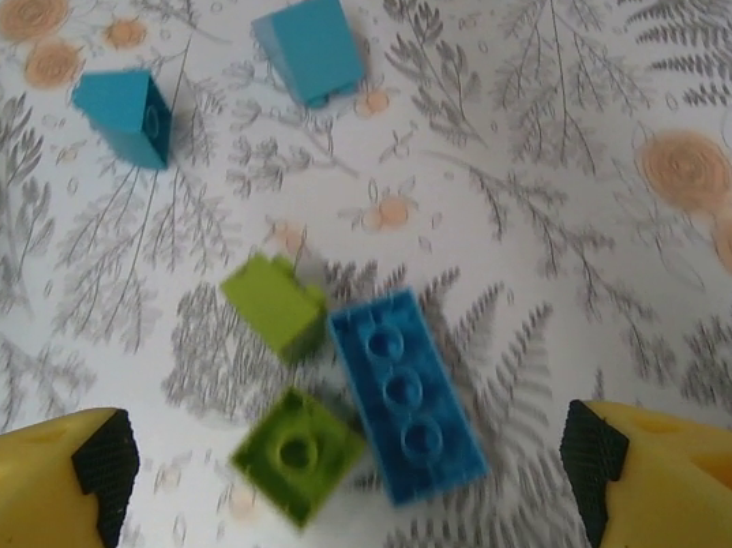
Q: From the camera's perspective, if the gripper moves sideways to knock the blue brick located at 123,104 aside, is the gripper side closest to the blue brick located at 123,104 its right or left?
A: left
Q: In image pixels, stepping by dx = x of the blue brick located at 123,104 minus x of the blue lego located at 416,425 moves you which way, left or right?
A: left
